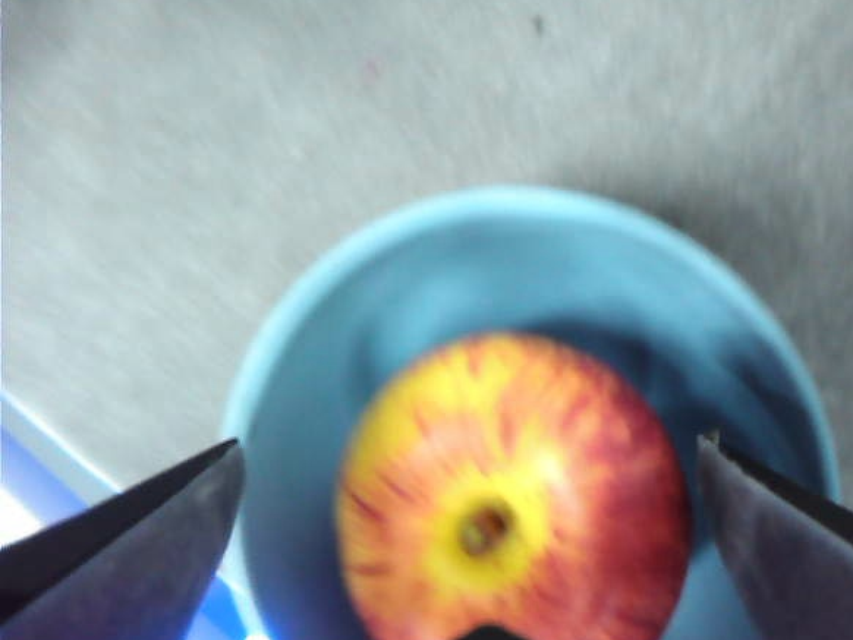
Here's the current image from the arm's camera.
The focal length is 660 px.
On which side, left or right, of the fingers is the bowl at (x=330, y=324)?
Left.
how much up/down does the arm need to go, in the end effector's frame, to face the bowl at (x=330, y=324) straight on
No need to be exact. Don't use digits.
Up: two centimetres.
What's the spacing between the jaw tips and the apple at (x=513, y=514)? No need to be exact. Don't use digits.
Two centimetres.
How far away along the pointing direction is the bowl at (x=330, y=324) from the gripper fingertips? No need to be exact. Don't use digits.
Two centimetres.
